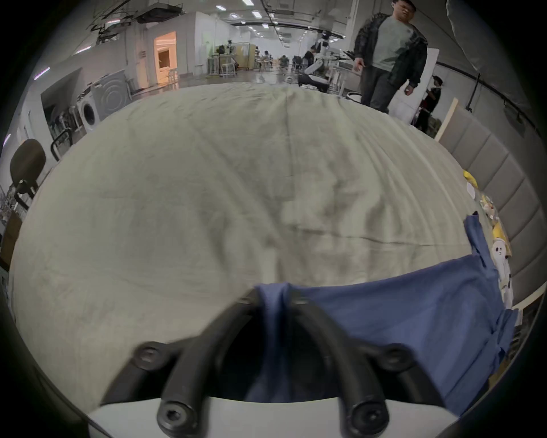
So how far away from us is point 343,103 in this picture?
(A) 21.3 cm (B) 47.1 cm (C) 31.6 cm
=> B
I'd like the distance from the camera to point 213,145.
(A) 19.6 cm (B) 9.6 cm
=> A
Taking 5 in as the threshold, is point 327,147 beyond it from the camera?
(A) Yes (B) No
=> A
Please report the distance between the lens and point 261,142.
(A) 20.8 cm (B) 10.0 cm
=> A
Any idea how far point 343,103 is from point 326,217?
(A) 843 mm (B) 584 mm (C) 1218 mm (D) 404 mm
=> B
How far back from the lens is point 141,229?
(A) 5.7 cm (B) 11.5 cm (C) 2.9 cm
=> B
